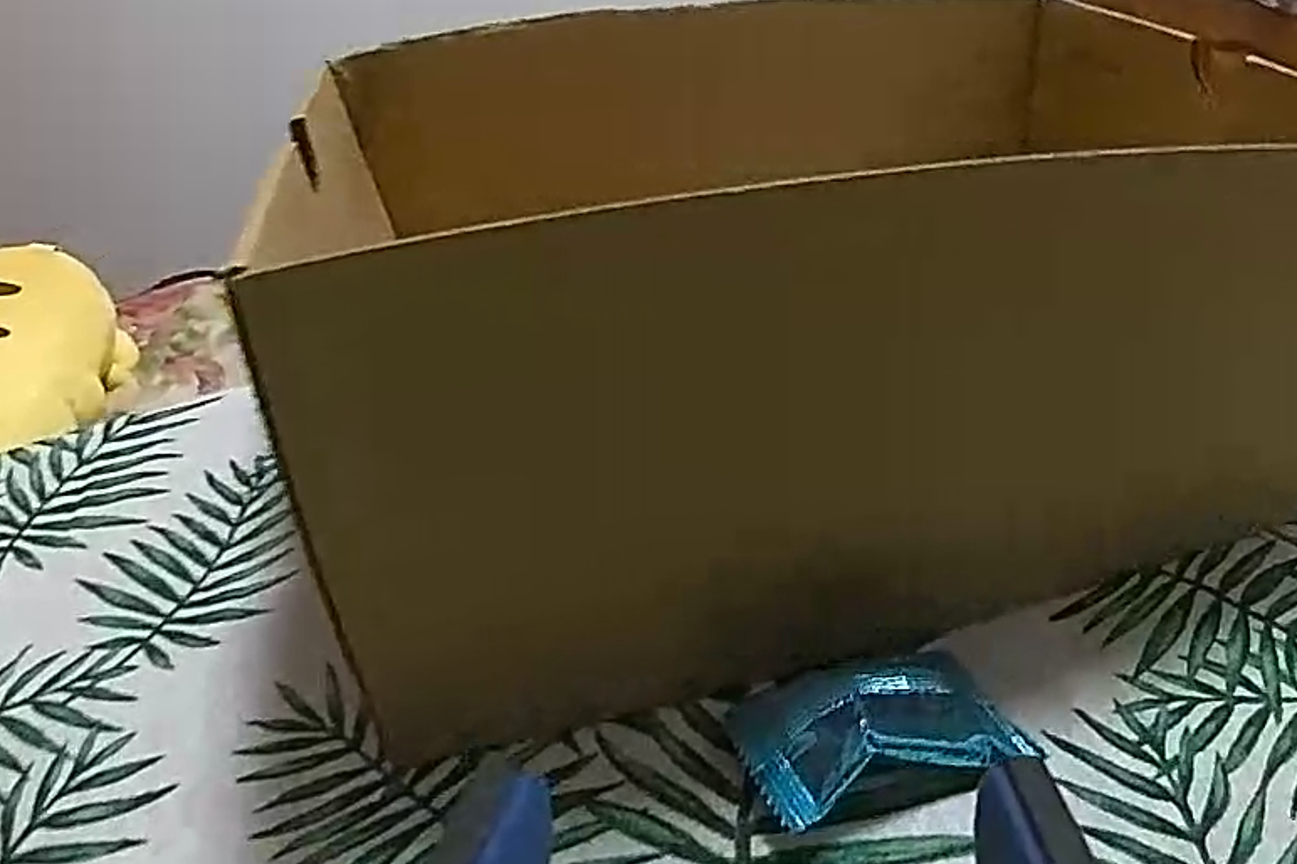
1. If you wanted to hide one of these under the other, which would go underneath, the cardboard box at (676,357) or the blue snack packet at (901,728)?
the blue snack packet
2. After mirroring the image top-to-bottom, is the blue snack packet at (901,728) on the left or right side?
right
